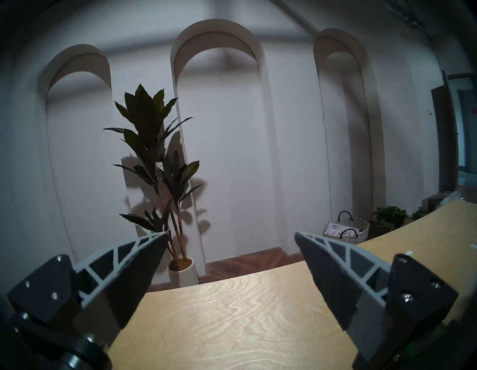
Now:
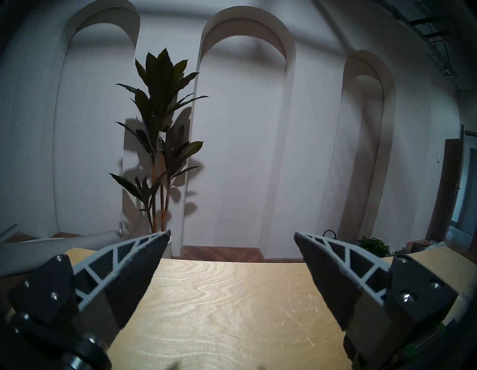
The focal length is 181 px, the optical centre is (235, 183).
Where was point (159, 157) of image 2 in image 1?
[161, 186]
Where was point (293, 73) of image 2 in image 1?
[266, 71]
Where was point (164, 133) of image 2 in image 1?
[160, 163]
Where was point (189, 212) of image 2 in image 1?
[204, 230]
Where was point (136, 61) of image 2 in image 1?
[116, 103]
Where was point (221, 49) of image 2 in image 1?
[192, 68]
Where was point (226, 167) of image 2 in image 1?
[227, 178]
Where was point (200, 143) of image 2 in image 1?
[197, 162]
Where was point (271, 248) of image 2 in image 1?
[292, 243]
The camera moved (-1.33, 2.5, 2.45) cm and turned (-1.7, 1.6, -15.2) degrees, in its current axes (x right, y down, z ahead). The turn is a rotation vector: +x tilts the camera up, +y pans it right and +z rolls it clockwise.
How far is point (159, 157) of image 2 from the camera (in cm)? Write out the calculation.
Same point in image 1: (161, 186)
Lens distortion: small
Without the rotation = (161, 186) rotated by (1.7, -1.6, 15.2) degrees = (158, 160)
Disparity in y = 160 − 157 = 3 px, too small to triangulate
Depth by eye ≈ 133.1 cm
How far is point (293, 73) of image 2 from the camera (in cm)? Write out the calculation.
Same point in image 1: (266, 71)
Lens distortion: too large to triangulate
Depth by eye ≈ 146.9 cm
